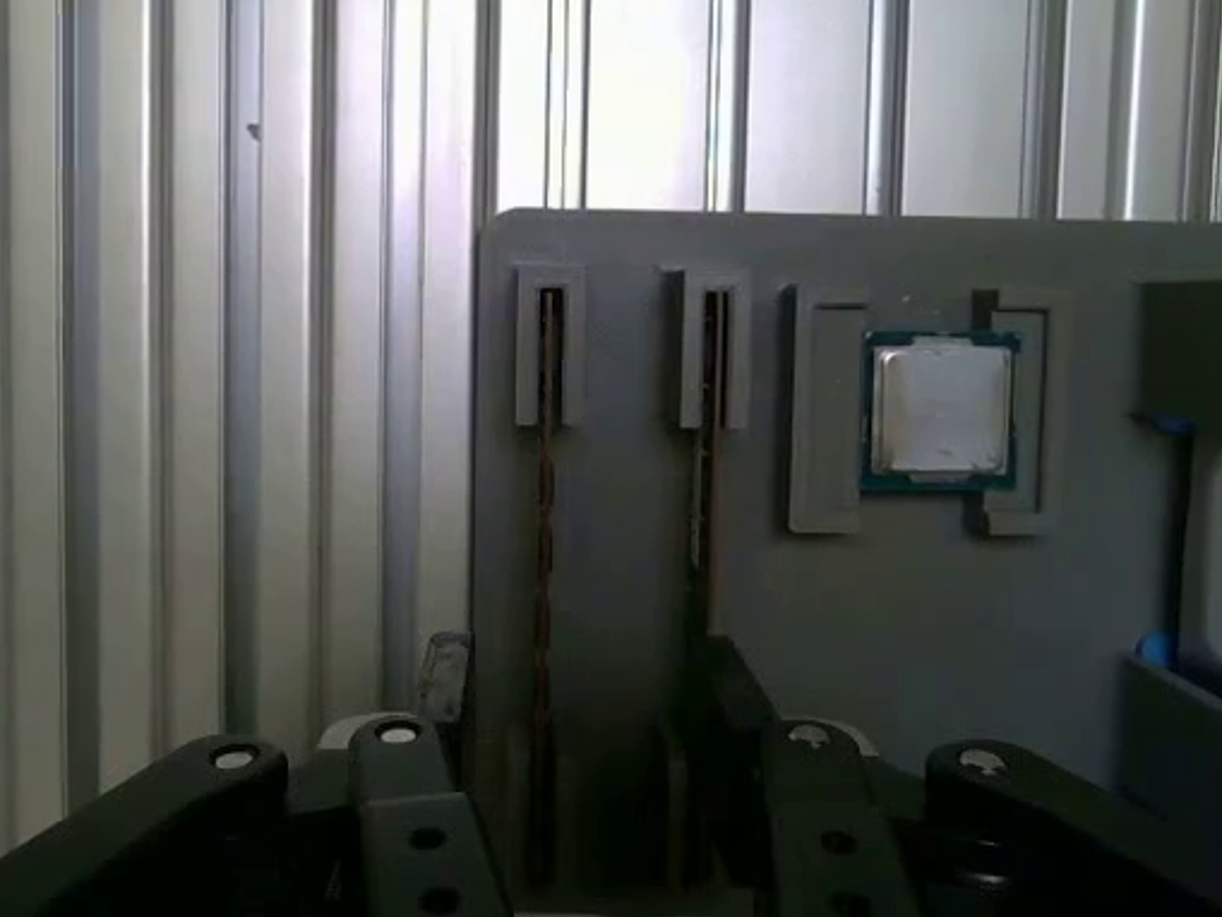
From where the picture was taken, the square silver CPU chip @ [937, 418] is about 21.7 cm away.
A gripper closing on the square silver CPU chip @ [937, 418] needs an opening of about 3.3 cm.
